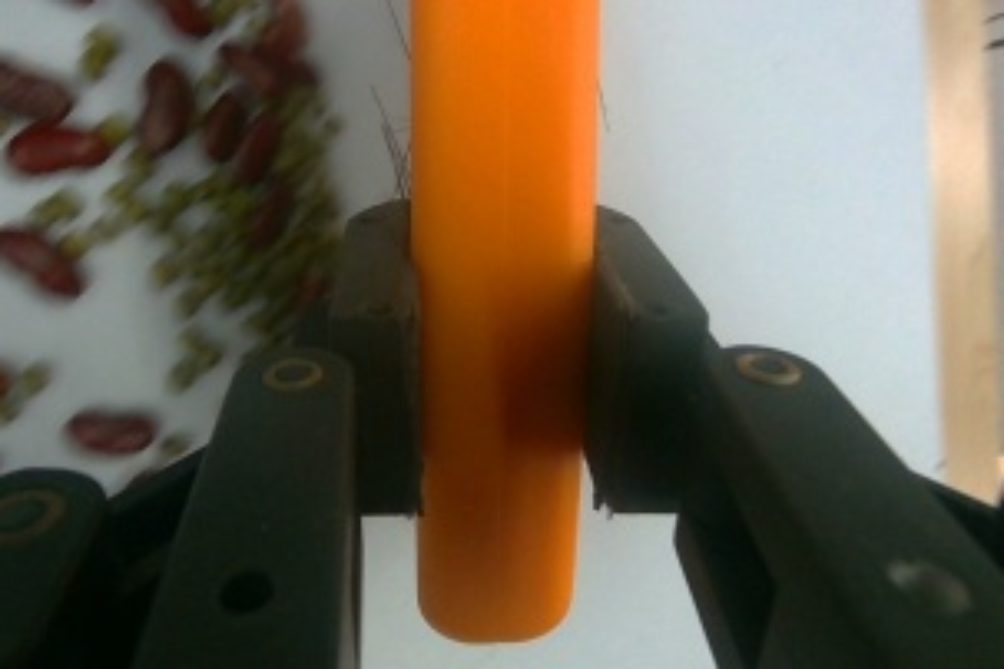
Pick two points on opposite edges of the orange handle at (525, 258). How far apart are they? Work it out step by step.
Real size ≈ 1.9 cm
Edge pixels: (415, 258), (591, 258)
Apparent size = 591 − 415 = 176 px
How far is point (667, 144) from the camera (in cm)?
20.5
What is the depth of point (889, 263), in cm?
27.3
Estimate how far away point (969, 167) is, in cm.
33.5
